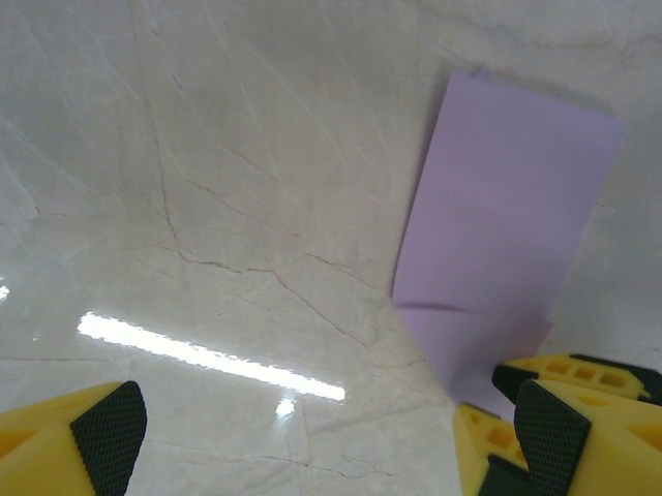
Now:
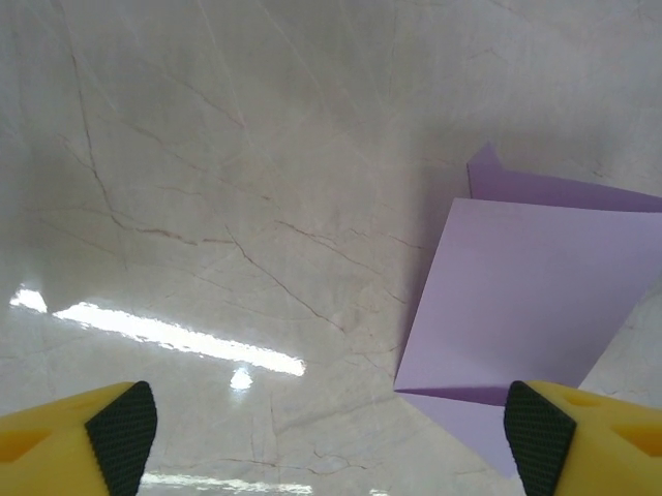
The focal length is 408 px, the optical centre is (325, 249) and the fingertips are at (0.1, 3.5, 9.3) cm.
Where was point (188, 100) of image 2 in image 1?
[236, 163]
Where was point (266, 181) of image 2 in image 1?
[296, 222]
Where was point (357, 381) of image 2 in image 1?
[379, 392]
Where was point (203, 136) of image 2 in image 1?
[247, 189]
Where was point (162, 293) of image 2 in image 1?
[215, 312]
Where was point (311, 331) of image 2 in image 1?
[337, 345]
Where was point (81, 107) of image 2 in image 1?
[159, 173]
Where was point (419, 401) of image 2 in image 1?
[437, 412]
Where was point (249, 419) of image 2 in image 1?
[285, 421]
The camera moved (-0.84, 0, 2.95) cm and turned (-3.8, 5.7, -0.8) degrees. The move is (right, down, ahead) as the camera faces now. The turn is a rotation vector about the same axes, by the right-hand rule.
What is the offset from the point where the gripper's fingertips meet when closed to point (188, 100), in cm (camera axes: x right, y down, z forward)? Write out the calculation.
Same point in image 1: (236, 163)
Lens distortion: small
With the camera's turn undone = (236, 163) rotated by (3.8, -5.7, 0.8) degrees = (192, 130)
Shift in y = 130 − 100 = 30 px
Pixels from centre = 130 − 249 = -119 px
Depth = (focal length × move down − pixels from centre × move ahead) / shift = (408 × 0 − (-119) × 2.95) / 30 = (0 − (-351.05)) / 30 = 351.05 / 30 = 11.7 cm
Right of the camera = (x − centre x) × depth / focal length = (188 − 325) × 11.7 / 408 = -3.9 cm
Down from the camera = (y − centre y) × depth / focal length = (100 − 249) × 11.7 / 408 = -4.3 cm
From the fingertips = (right, down, depth) − fingertips = (-3.9, -4.3, 11.7) − (0.1, 3.5, 9.3) = (-4.0, -7.8, 2.4) cm
Is that point where the fingertips would close? no
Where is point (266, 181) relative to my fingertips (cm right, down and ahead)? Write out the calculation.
Same point in image 1: (296, 222)
Lens distortion: small
With the camera's turn undone = (296, 222) rotated by (3.8, -5.7, 0.8) degrees = (255, 193)
Shift in y = 193 − 181 = 12 px
Pixels from centre = 193 − 249 = -56 px
Depth = (focal length × move down − pixels from centre × move ahead) / shift = (408 × 0 − (-56) × 2.95) / 12 = (0 − (-165.2)) / 12 = 165.2 / 12 = 13.8 cm
Right of the camera = (x − centre x) × depth / focal length = (266 − 325) × 13.8 / 408 = -2.0 cm
Down from the camera = (y − centre y) × depth / focal length = (181 − 249) × 13.8 / 408 = -2.3 cm
From the fingertips = (right, down, depth) − fingertips = (-2.0, -2.3, 13.8) − (0.1, 3.5, 9.3) = (-2.1, -5.8, 4.5) cm
Is that point where the fingertips would close? no
